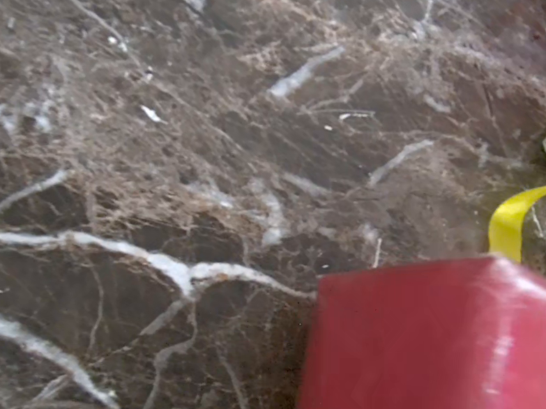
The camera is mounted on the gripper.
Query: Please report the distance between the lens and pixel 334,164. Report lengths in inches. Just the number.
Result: 8
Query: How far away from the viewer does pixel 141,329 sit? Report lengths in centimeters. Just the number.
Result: 16
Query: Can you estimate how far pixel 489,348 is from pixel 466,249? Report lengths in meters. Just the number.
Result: 0.12
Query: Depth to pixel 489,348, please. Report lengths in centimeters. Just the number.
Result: 10
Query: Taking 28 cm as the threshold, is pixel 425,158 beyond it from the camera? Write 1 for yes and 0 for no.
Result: 0
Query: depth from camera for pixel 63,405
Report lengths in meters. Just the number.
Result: 0.14
